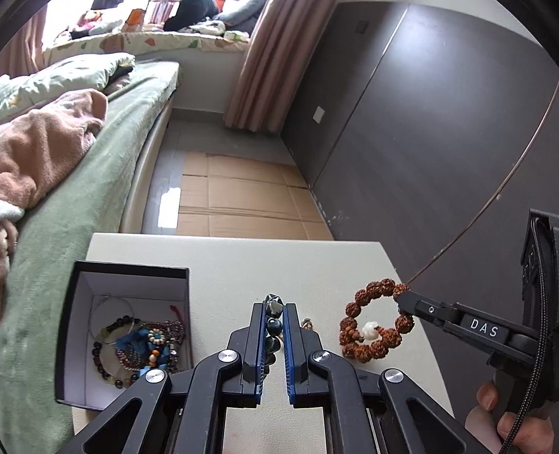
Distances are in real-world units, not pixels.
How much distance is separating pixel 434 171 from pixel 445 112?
0.21 meters

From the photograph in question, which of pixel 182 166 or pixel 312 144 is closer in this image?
pixel 182 166

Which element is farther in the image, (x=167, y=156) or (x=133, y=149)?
(x=167, y=156)

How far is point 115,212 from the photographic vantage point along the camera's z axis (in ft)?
1.11

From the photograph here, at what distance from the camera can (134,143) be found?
444mm

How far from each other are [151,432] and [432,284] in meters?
0.77

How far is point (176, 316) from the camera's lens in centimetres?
19.5

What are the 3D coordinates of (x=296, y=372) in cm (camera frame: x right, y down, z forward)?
(0.6, 4.7, 6.6)

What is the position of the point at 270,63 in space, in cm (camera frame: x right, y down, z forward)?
(-4.9, -102.9, 121.5)

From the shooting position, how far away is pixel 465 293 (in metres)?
0.49

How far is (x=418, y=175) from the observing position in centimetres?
67.7

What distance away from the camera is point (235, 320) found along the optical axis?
0.22 metres

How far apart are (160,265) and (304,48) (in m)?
1.55

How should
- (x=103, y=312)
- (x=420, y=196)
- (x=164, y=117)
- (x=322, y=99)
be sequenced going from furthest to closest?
(x=322, y=99) > (x=164, y=117) > (x=420, y=196) > (x=103, y=312)

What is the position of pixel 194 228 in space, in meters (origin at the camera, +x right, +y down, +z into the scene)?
(-0.323, 0.001, 0.861)

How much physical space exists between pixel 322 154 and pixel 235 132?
0.70m

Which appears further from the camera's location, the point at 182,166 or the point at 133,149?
the point at 182,166

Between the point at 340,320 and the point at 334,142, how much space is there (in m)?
1.04

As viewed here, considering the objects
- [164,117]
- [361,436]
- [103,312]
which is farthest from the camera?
[164,117]

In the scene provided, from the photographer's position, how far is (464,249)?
510 millimetres

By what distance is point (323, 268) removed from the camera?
311mm

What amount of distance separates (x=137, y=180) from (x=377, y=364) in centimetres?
68.2

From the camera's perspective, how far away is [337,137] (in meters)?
1.10
